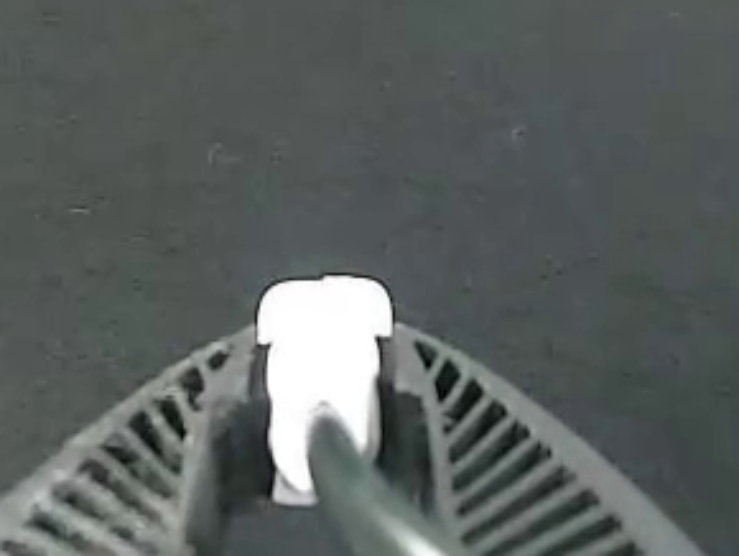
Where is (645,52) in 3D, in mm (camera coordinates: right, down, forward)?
(94, -76, 385)

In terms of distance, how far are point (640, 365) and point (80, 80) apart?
208 millimetres

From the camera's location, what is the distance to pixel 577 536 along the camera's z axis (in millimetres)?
97

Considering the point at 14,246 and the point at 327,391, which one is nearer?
the point at 327,391

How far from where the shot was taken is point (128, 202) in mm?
355

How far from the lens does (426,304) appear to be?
0.328 m

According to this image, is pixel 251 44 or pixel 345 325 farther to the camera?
pixel 251 44

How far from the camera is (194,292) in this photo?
334 millimetres

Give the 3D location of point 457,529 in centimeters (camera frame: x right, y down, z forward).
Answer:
(0.7, 2.1, 10.0)

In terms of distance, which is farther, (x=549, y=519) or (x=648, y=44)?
(x=648, y=44)

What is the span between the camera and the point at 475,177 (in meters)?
0.355

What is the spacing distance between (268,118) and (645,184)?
122 millimetres

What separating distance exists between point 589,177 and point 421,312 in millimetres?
72

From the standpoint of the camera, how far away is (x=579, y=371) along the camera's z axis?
12.30 inches

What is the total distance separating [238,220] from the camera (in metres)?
0.349

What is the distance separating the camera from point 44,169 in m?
0.365

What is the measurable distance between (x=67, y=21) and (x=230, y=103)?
75mm
